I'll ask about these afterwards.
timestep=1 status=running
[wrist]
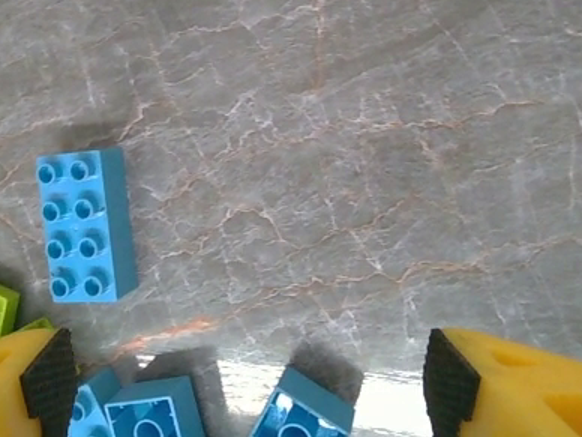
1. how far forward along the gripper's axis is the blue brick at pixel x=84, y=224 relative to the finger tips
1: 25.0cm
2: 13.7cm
2
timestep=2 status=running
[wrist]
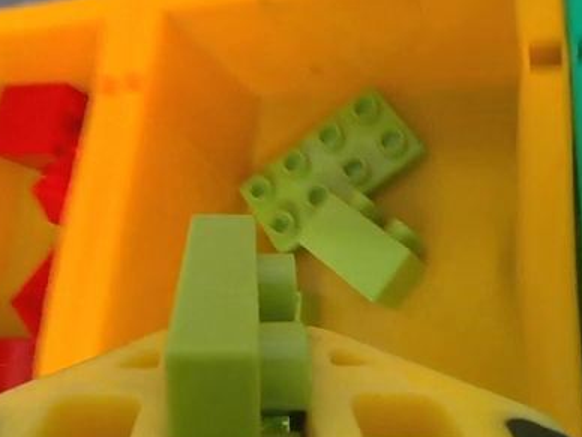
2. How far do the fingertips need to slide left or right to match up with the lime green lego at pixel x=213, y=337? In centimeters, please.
Left: 0.4cm.
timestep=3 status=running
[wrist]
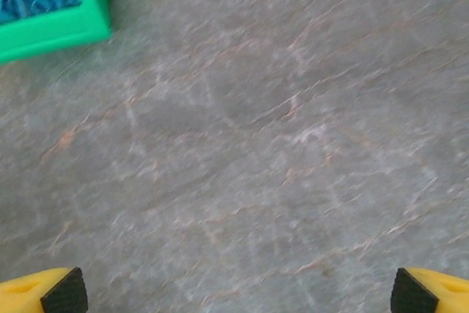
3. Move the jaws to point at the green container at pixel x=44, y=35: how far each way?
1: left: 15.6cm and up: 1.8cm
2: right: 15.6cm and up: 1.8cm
1
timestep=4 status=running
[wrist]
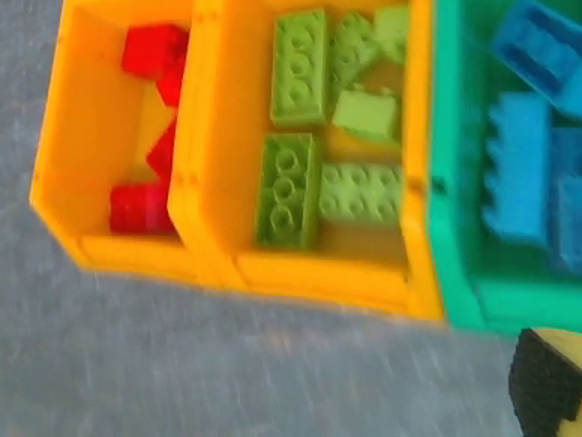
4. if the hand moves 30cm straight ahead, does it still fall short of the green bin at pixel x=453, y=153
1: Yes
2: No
2
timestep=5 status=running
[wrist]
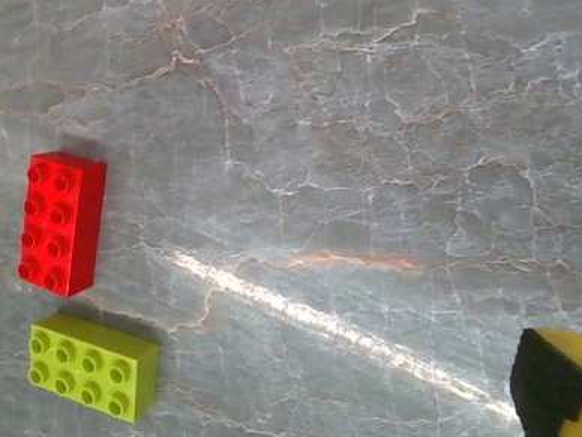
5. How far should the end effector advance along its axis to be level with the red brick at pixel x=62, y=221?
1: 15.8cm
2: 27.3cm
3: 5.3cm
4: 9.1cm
1
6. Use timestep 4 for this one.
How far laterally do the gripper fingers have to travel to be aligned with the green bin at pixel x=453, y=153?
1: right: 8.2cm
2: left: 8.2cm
1
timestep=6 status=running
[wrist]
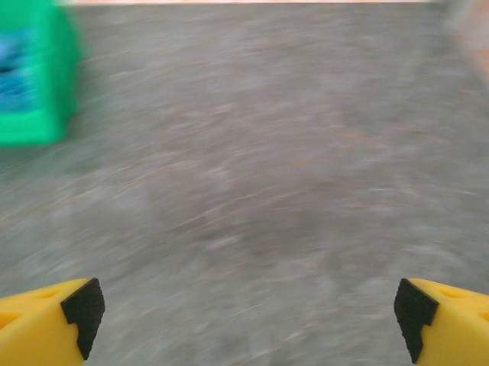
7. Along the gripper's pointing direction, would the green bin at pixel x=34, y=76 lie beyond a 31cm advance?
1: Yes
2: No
2
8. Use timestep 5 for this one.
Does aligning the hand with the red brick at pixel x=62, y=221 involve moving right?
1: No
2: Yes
1
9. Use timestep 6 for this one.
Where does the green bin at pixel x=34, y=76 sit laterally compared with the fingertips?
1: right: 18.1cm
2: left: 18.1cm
2
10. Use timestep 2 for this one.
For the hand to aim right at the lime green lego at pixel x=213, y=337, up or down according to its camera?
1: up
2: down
1
